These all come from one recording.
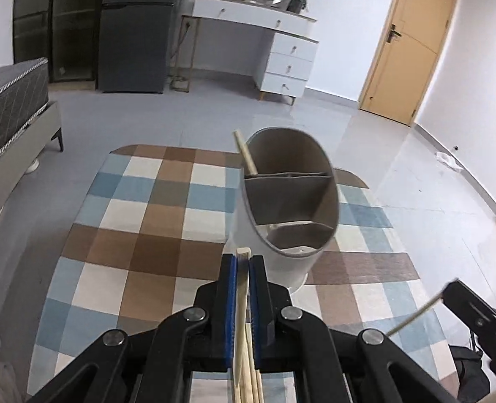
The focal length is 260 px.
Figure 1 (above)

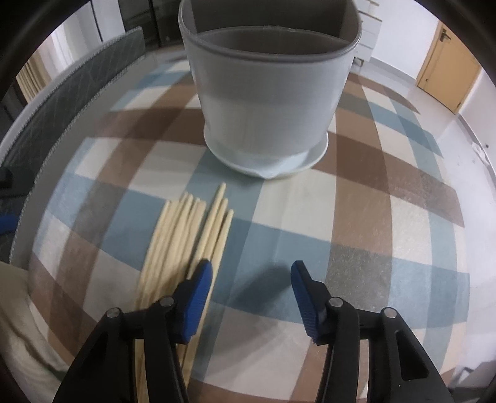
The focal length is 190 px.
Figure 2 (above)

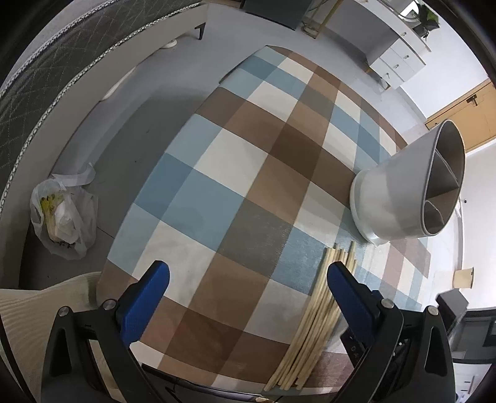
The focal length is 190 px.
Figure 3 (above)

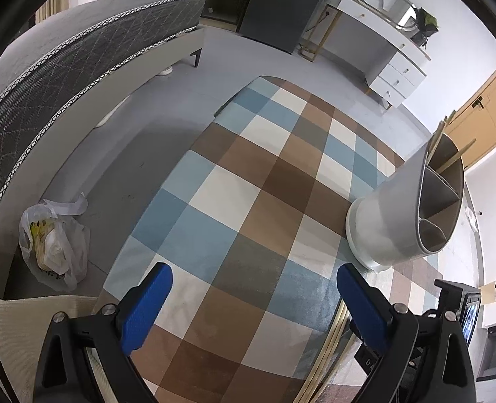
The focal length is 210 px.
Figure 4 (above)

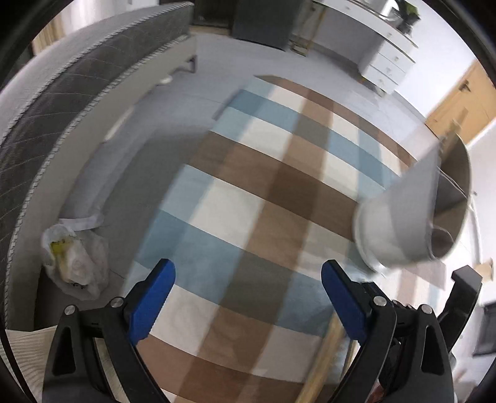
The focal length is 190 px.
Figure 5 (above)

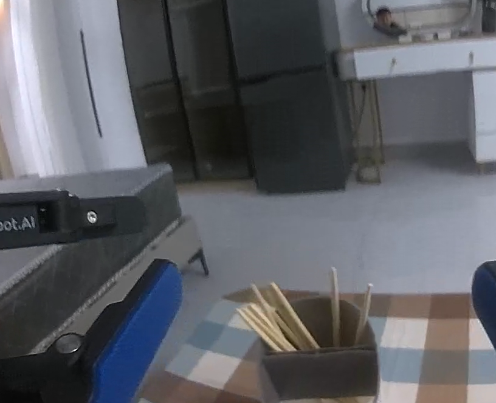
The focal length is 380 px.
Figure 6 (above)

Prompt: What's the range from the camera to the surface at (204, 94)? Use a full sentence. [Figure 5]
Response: The surface at (204, 94) appears at a camera distance of 762 millimetres.

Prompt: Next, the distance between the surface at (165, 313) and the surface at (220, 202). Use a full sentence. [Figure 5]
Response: The surface at (165, 313) and the surface at (220, 202) are 134 millimetres apart.

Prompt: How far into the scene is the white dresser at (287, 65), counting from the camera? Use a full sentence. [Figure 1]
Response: The white dresser at (287, 65) is at a depth of 1675 millimetres.

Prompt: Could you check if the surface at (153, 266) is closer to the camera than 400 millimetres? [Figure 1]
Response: Yes.

